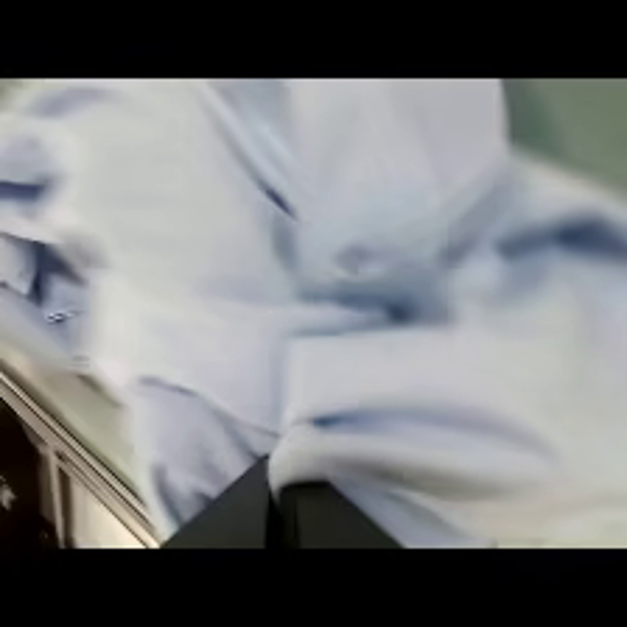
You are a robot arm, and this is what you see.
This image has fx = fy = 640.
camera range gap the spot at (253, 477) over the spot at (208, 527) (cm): 3.7
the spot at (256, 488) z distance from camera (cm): 16.5
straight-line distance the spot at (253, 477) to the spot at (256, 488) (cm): 1.2
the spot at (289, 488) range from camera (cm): 16.8
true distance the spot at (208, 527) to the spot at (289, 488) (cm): 3.3
